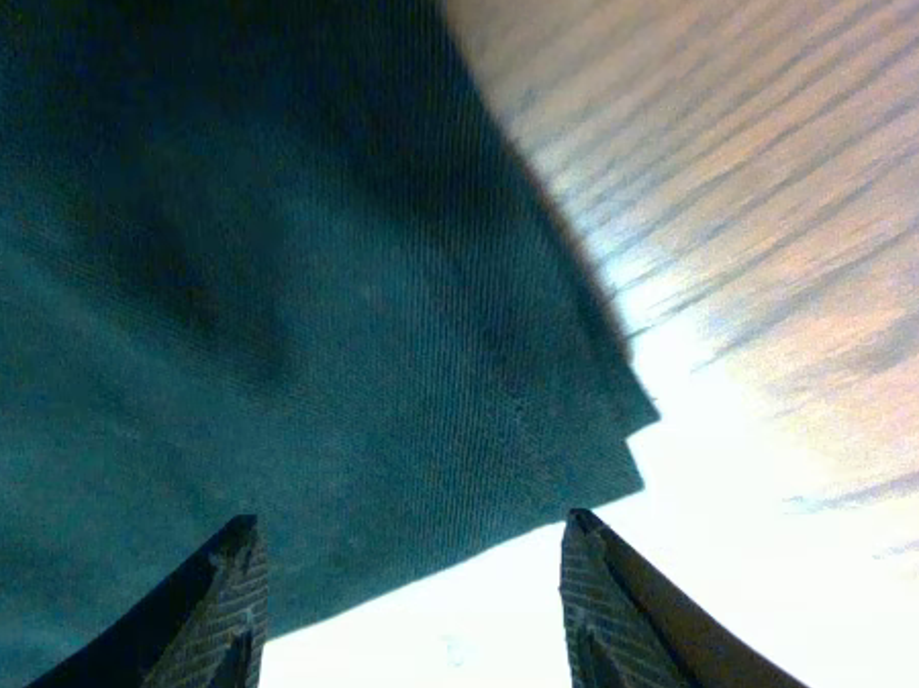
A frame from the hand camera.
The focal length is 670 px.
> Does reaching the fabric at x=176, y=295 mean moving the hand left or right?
left
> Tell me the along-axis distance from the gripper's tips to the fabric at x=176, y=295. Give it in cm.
3.2
